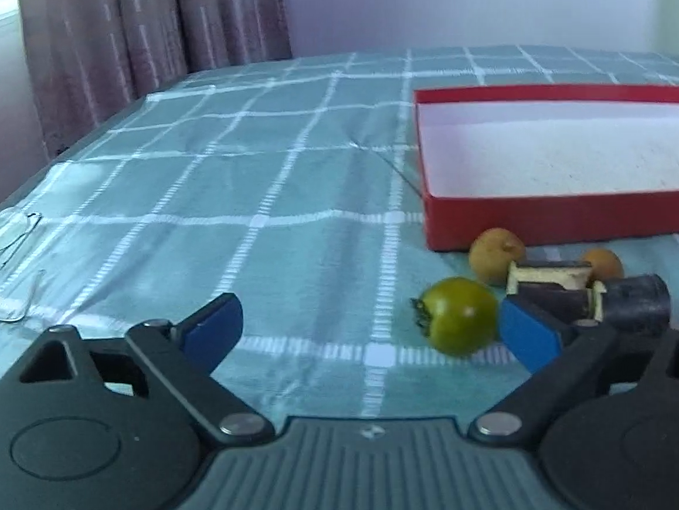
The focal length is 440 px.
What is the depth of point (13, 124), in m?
0.649
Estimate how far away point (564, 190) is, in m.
0.273
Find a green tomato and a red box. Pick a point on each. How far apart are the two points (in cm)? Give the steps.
Green tomato: at (458, 323), depth ≈ 16.2 cm
Red box: at (619, 215), depth ≈ 21.2 cm
Offset in the image plane ≈ 10.9 cm
Depth offset = 21.2 − 16.2 = 5.0 cm
Distance = √(offset in the image plane² + depth offset²) = √(10.9² + 5.0²) = 12.0 cm
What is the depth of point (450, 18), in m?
1.155
